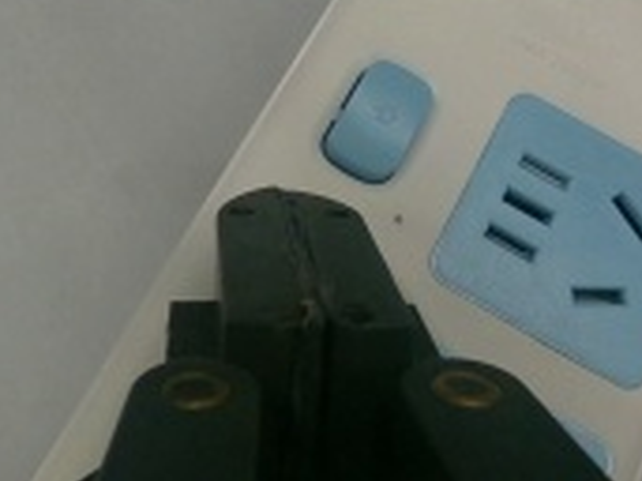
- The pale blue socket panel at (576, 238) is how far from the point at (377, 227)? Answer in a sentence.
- They're about 2.9 cm apart.
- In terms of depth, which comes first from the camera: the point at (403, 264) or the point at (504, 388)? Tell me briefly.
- the point at (504, 388)
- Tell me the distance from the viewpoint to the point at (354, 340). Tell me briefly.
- Close to 7.5 cm.
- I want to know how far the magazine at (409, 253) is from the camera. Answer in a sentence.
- This image doesn't seem to have a magazine in it.
